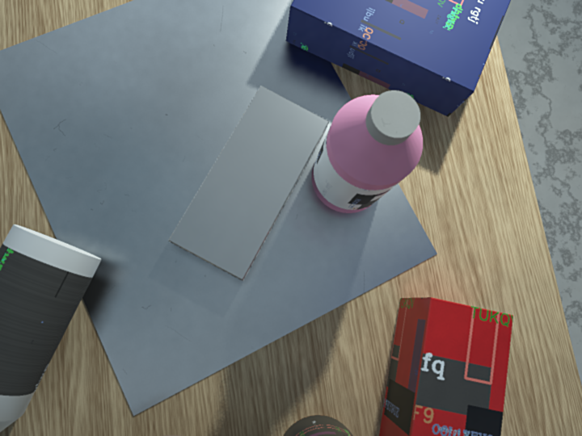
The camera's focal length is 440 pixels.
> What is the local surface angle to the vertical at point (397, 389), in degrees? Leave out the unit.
0
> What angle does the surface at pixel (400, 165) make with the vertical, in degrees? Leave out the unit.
36
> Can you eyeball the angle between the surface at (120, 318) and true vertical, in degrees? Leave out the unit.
90
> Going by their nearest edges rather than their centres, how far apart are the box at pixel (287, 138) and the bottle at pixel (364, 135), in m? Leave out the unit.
0.005
